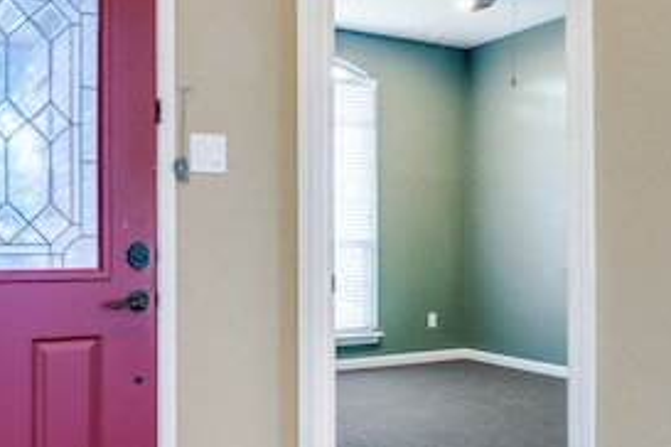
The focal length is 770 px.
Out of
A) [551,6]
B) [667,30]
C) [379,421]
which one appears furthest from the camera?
[551,6]

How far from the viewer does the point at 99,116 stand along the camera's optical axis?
7.49 feet

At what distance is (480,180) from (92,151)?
5.08 m

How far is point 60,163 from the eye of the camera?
2.21 meters

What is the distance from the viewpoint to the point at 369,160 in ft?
21.3

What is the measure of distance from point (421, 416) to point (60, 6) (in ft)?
11.4

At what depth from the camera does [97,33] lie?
229 cm

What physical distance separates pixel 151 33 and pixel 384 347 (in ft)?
15.1

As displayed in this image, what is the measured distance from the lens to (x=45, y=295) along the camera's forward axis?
2.16 m

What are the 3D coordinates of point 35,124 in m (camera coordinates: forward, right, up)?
(2.17, -0.89, 0.29)

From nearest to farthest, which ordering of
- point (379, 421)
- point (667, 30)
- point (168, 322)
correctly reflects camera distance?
point (667, 30) → point (168, 322) → point (379, 421)

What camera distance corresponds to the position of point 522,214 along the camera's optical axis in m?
6.58

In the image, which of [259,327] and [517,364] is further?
[517,364]

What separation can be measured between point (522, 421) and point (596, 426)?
2.89 m

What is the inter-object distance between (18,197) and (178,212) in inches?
20.2

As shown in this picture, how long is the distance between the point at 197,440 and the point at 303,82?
125cm

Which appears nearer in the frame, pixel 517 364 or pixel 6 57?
pixel 6 57

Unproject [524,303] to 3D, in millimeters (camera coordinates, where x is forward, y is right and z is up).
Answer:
(6574, 1515, -664)

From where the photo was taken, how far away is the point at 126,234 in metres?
2.32

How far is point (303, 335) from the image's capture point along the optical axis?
2571mm

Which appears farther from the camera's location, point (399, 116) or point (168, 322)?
point (399, 116)

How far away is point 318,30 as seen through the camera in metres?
2.61

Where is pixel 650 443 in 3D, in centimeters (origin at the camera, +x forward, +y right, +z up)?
(198, 75, -54)
